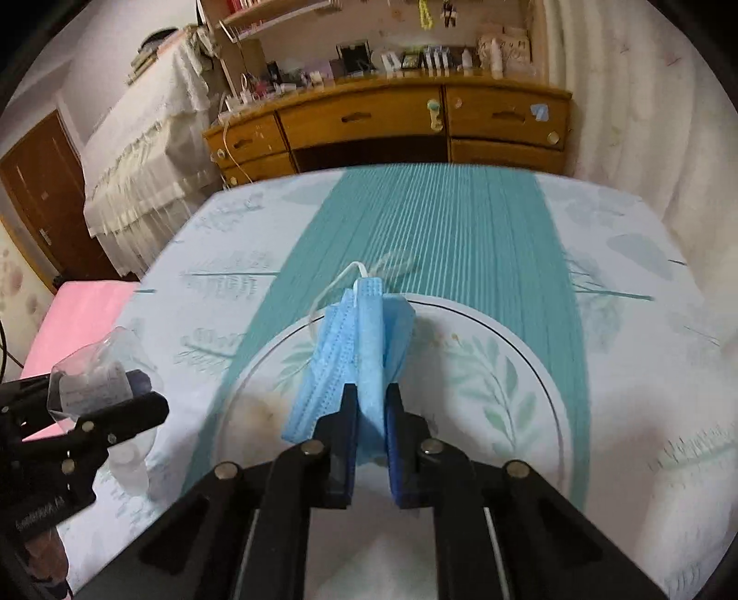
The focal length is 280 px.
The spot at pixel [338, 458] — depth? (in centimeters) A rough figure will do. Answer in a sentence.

The spot at pixel [338, 458] sits 8 centimeters from the camera.

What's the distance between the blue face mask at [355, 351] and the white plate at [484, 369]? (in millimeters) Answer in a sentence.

A string stretched from the blue face mask at [355, 351] to the white plate at [484, 369] would measure 73 millimeters.

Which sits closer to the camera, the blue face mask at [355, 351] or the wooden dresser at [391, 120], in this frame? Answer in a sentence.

Of the blue face mask at [355, 351] and the wooden dresser at [391, 120], the one in front from the camera's view is the blue face mask.

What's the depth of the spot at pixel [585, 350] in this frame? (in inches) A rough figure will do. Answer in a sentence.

The z-distance from the camera to the spot at pixel [585, 350] is 5 inches.

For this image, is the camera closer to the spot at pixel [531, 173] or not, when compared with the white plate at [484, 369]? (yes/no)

no

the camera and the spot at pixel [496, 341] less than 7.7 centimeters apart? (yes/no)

no

